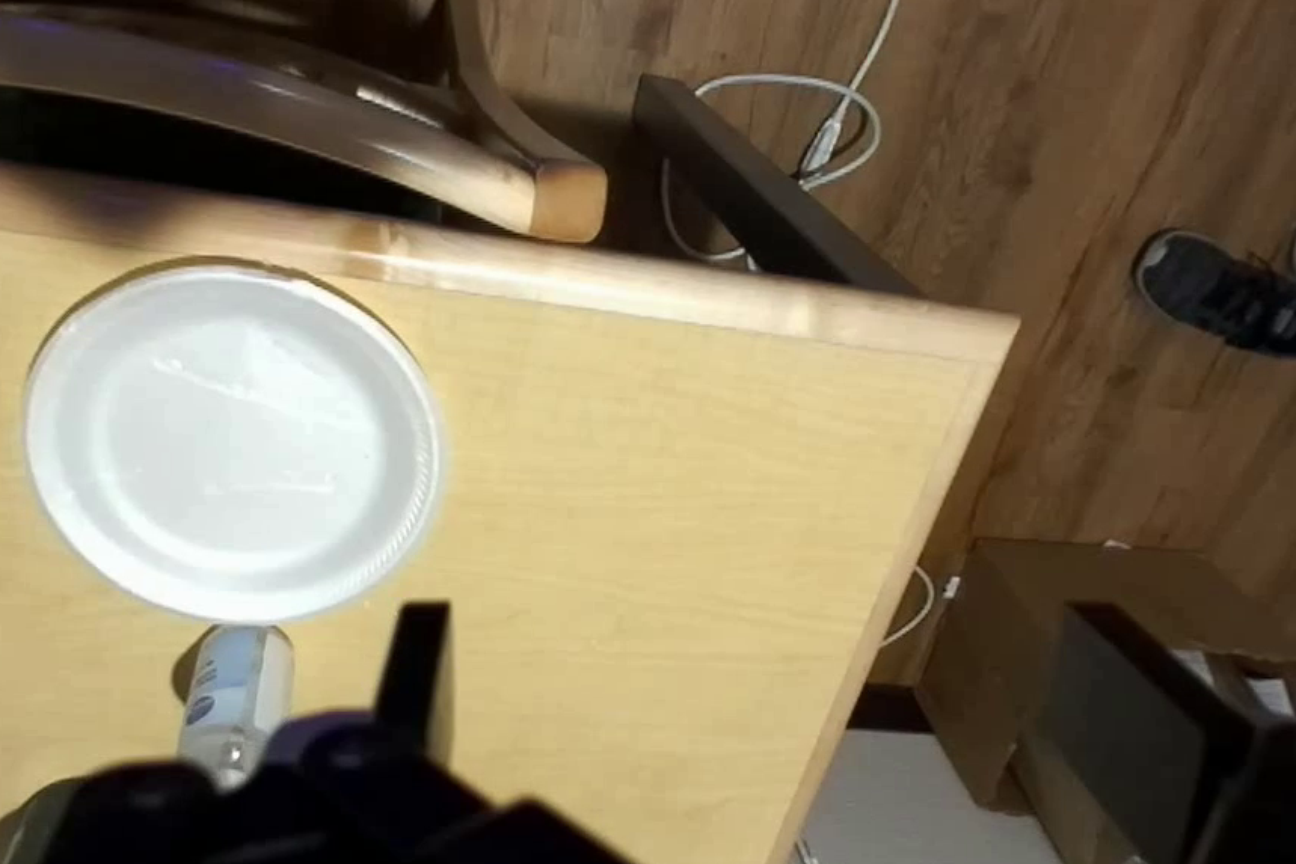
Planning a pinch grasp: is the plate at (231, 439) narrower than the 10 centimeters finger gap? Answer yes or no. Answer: No
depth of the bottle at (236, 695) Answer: 61.6 centimeters
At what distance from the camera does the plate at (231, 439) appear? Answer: 60.9 centimeters
